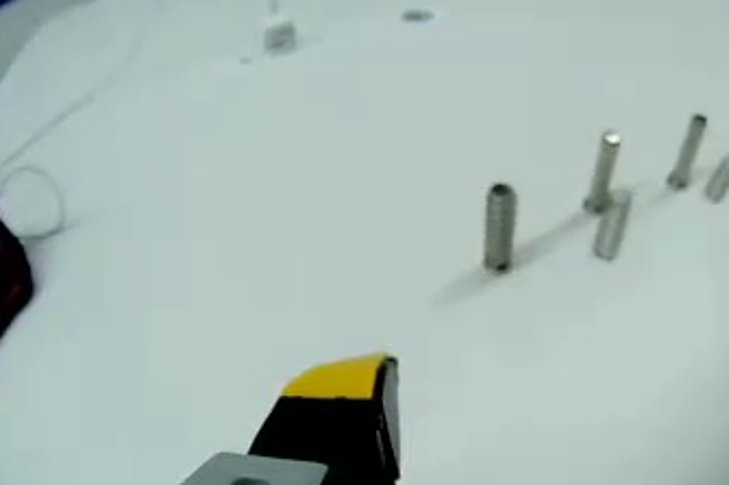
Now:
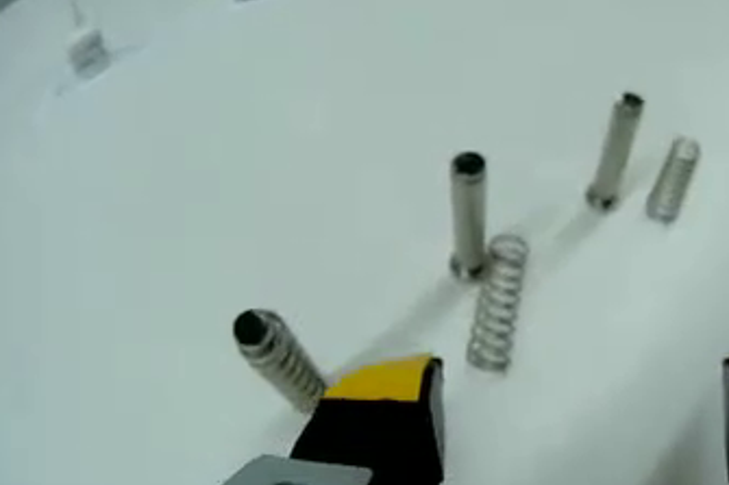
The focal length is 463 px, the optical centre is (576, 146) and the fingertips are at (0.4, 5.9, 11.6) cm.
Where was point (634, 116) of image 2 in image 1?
[701, 130]
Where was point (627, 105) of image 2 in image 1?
[697, 122]
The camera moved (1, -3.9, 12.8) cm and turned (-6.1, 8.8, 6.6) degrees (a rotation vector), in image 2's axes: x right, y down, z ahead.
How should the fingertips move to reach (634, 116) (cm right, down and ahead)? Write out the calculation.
Same point in image 1: (701, 130)
Lens distortion: small
Corrected for the turn = (701, 130) rotated by (6.1, -8.8, -6.6) degrees = (623, 71)
Parallax in y = 71 − 116 = -45 px
Pixels from centre = 71 − 146 = -75 px
Depth = (focal length × move down − pixels from centre × move ahead) ÷ parallax = (463 × (-3.9) − (-75) × 12.8) ÷ (-45) = (-1805.7 − (-960)) ÷ (-45) = -845.7 ÷ (-45) = 18.8 cm
Right of the camera = (x − centre x) × depth ÷ focal length = (634 − 576) × 18.8 ÷ 463 = 2.4 cm
Down from the camera = (y − centre y) × depth ÷ focal length = (116 − 146) × 18.8 ÷ 463 = -1.2 cm
Offset = (right, down, depth) − fingertips = (2.4, -1.2, 18.8) − (0.4, 5.9, 11.6) = (2.0, -7.1, 7.2) cm
Would the fingertips close on that exact spot? no
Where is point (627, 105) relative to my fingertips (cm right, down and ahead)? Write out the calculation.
Same point in image 1: (697, 122)
Lens distortion: small
Corrected for the turn = (697, 122) rotated by (6.1, -8.8, -6.6) degrees = (618, 64)
Parallax in y = 64 − 105 = -41 px
Pixels from centre = 64 − 146 = -82 px
Depth = (focal length × move down − pixels from centre × move ahead) ÷ parallax = (463 × (-3.9) − (-82) × 12.8) ÷ (-41) = (-1805.7 − (-1049.6)) ÷ (-41) = -756.1 ÷ (-41) = 18.4 cm
Right of the camera = (x − centre x) × depth ÷ focal length = (627 − 576) × 18.4 ÷ 463 = 2.0 cm
Down from the camera = (y − centre y) × depth ÷ focal length = (105 − 146) × 18.4 ÷ 463 = -1.6 cm
Offset = (right, down, depth) − fingertips = (2.0, -1.6, 18.4) − (0.4, 5.9, 11.6) = (1.6, -7.5, 6.8) cm
Would the fingertips close on that exact spot? no
